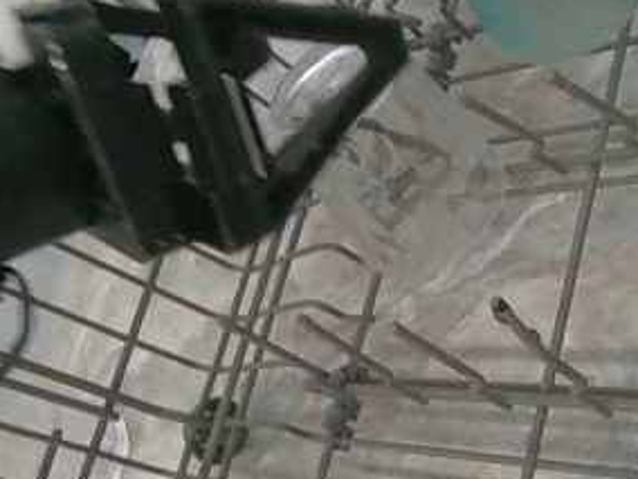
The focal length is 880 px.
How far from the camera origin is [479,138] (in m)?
0.372

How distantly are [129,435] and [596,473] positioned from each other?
0.348 meters

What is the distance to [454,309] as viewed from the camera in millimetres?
420

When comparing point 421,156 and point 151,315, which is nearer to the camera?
point 421,156

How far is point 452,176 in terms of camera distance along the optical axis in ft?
1.193

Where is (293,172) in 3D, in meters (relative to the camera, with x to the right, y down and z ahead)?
(-0.006, -0.018, 0.256)

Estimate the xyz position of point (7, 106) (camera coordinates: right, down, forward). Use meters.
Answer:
(-0.080, -0.034, 0.254)

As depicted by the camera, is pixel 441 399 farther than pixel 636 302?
Yes

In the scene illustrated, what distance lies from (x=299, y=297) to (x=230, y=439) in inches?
3.57

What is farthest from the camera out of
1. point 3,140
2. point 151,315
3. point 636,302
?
point 151,315

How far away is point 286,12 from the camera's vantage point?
25.0 cm

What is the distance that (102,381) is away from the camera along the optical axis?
63.0 cm

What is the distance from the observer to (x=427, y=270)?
1.366ft

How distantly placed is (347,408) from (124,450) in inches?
8.92

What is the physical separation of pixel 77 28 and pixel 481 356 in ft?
0.754

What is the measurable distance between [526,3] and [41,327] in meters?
0.514

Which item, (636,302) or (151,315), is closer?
(636,302)

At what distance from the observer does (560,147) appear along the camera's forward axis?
416 millimetres

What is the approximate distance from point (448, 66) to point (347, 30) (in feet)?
0.665

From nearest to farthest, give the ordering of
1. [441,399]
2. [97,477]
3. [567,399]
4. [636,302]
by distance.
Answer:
[567,399], [636,302], [441,399], [97,477]

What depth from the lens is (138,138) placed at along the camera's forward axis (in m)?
0.246

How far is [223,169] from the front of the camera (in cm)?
24.2

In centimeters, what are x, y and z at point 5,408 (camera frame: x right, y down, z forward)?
(-24.0, 13.3, 72.0)
